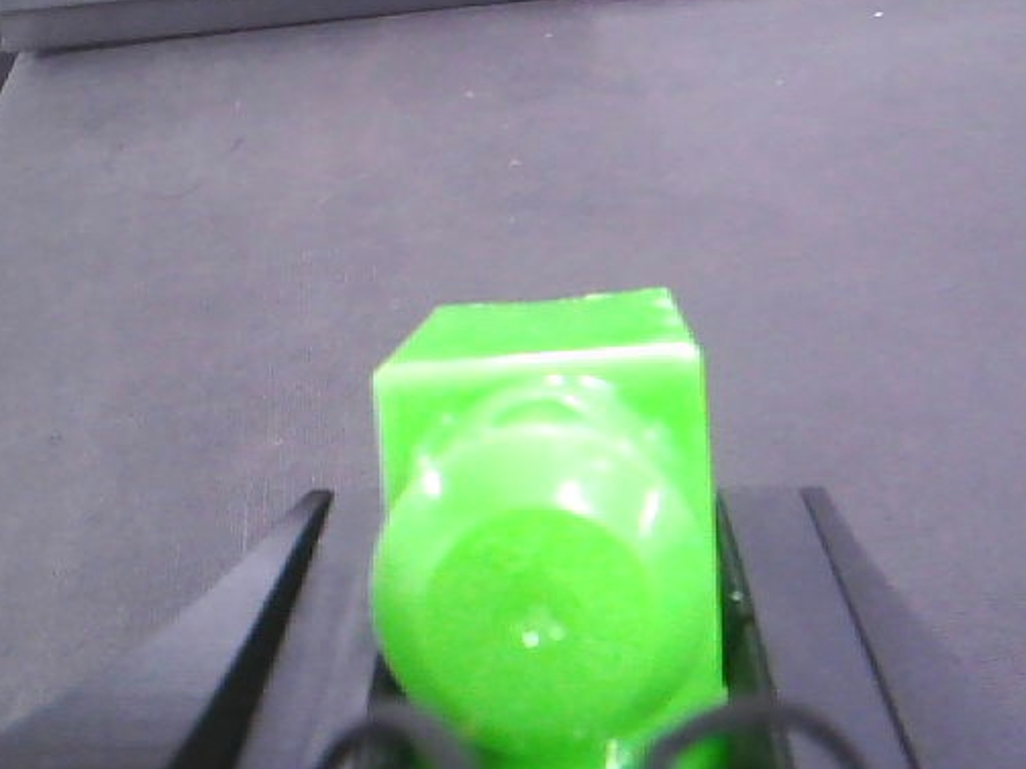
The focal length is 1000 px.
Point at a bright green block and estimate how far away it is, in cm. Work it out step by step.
Pixel: (547, 557)
Endpoints: (376, 559), (714, 542)
Apparent size = sqrt((714 - 376)^2 + (559 - 542)^2) = 338 px
Actual size: about 3.1 cm
Depth = focal length * actual size / apparent size = 1000 * 3.1 / 338 = 9.2 cm
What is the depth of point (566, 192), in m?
0.768
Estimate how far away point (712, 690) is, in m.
0.094
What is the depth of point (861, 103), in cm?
85.6
